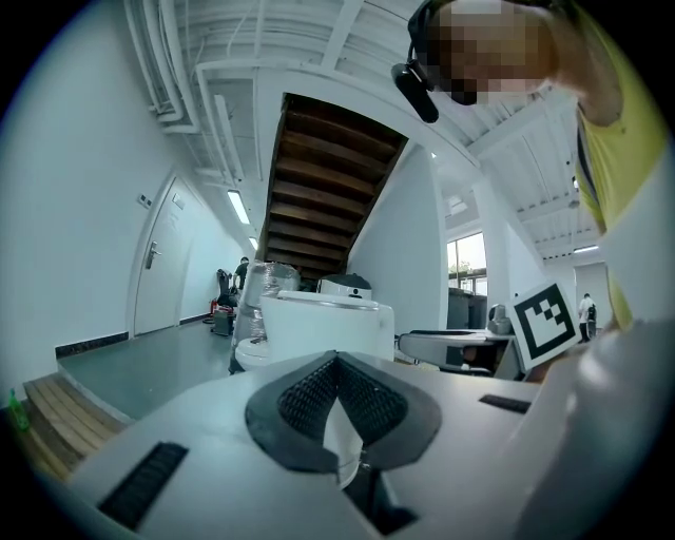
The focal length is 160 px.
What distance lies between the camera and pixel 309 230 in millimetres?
2197

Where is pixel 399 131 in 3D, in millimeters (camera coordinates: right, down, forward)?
(580, -1320, 1160)

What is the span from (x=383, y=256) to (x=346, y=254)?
86.7 cm

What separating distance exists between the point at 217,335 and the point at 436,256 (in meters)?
3.101

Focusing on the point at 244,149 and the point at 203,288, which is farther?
the point at 203,288

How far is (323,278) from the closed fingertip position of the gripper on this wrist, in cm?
159.9

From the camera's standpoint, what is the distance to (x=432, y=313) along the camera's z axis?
3.382ft

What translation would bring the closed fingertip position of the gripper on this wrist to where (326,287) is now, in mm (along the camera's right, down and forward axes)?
(-122, 115, 1488)

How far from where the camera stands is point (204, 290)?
9.279 feet

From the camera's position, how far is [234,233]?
3921 millimetres

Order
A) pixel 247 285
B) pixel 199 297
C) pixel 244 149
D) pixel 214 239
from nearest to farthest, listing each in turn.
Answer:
pixel 247 285 → pixel 244 149 → pixel 199 297 → pixel 214 239

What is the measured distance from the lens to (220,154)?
55.99 inches

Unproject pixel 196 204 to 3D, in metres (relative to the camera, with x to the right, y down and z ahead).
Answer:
(-2.363, -1.122, 2.034)

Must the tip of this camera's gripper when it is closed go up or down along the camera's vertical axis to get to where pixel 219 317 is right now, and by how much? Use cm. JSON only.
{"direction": "down", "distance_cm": 71.7}

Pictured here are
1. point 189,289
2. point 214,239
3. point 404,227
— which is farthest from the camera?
point 214,239

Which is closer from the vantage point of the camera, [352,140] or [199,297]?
[352,140]

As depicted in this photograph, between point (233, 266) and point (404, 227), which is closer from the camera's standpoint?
point (404, 227)

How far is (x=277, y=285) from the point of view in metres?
1.418

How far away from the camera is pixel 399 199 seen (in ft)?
5.308

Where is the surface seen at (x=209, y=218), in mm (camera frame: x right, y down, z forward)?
(-2537, -1031, 2566)

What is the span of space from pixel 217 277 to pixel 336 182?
3.696 metres

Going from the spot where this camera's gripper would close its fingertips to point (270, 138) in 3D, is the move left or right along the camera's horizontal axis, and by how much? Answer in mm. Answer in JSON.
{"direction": "left", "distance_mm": 737}

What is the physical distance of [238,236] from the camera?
163.23 inches

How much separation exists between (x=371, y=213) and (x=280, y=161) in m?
1.394

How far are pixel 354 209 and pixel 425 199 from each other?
911 millimetres

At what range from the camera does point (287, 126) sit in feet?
4.067

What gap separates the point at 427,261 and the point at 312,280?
6.265ft
